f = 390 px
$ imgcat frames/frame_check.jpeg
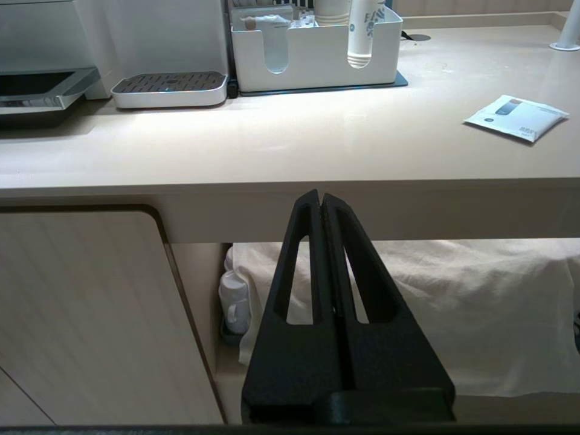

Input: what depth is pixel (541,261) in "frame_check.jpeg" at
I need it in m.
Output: 0.735 meters
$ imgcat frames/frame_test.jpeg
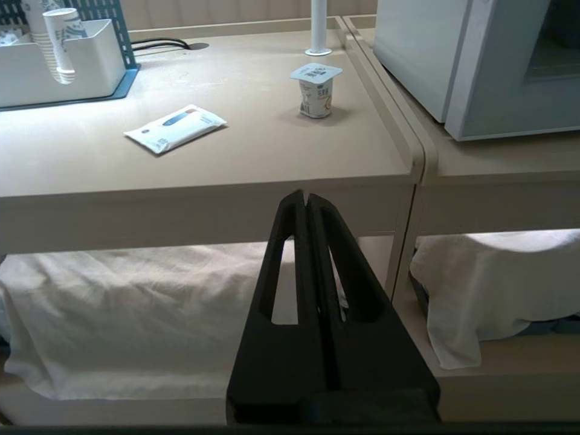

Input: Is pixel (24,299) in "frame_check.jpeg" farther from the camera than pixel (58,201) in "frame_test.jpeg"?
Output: yep
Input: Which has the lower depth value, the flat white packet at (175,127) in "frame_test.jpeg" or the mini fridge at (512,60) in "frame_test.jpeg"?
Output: the mini fridge
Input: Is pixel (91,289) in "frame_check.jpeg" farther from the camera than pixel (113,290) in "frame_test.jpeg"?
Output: nope
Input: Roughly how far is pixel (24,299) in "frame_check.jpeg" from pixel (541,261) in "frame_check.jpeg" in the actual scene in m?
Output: 0.898 meters
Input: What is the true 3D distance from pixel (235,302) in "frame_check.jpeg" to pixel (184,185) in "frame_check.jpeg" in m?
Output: 0.365 meters
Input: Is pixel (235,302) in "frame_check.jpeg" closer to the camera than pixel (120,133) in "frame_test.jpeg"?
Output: nope
